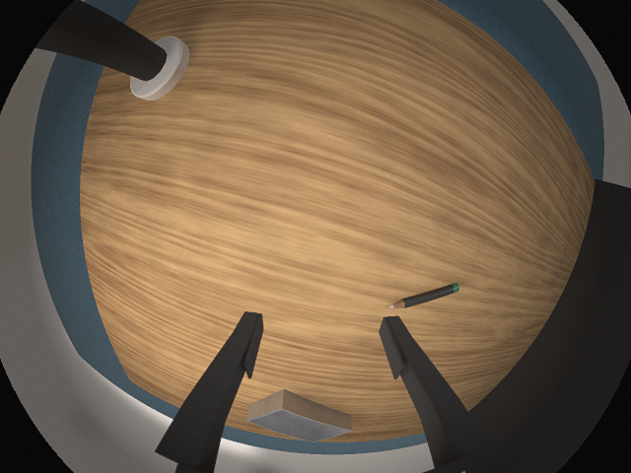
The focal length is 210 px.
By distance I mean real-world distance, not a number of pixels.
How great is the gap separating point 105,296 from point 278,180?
0.43 metres

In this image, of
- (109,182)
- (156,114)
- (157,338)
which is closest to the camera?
(156,114)

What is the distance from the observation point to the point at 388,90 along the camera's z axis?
17.8 centimetres

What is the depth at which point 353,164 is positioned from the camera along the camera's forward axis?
0.669 feet

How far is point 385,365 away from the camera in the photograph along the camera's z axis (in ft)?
0.97

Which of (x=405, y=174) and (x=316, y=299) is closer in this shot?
(x=405, y=174)

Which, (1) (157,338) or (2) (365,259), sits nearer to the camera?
(2) (365,259)

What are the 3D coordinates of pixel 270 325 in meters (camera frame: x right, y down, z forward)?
(-0.061, 0.121, 0.264)

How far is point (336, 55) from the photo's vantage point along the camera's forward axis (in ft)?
0.55

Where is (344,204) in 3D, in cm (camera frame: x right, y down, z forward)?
(3.0, -3.3, 21.6)

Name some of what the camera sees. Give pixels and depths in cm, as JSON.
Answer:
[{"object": "tray", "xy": [297, 423], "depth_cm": 36.3}, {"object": "marker", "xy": [427, 296], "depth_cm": 24.1}]

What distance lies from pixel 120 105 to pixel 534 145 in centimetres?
63.9

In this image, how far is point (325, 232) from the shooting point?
0.23 metres

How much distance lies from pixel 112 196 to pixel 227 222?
20.6 cm

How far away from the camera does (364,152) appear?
0.20 meters

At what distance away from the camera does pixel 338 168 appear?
8.07 inches

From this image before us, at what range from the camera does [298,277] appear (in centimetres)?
24.1

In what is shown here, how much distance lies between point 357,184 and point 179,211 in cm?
20.7
